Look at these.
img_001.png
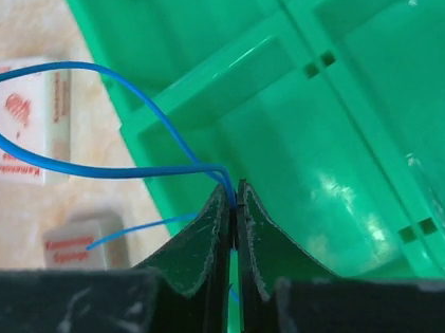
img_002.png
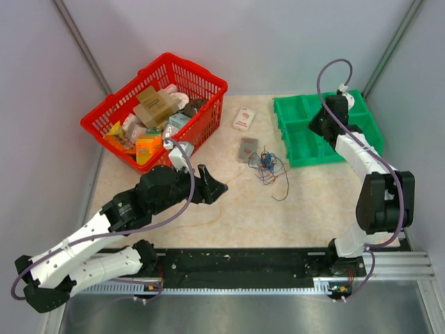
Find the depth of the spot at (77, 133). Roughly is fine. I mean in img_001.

About 378 mm.

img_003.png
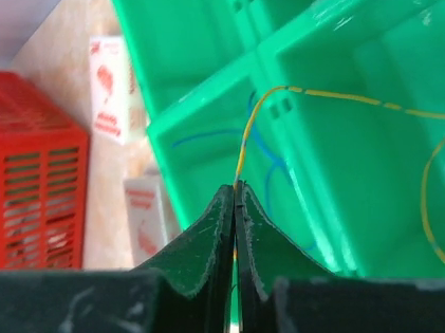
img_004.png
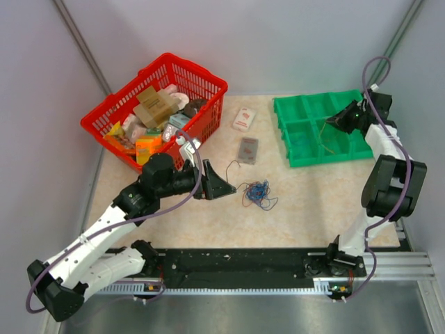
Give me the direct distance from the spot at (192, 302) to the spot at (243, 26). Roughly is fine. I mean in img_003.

About 201 mm.

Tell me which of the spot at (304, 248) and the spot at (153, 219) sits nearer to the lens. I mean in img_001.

The spot at (304, 248).

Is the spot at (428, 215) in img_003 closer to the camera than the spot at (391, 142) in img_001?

No.

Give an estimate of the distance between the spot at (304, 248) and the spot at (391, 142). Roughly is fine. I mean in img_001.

About 124 mm.

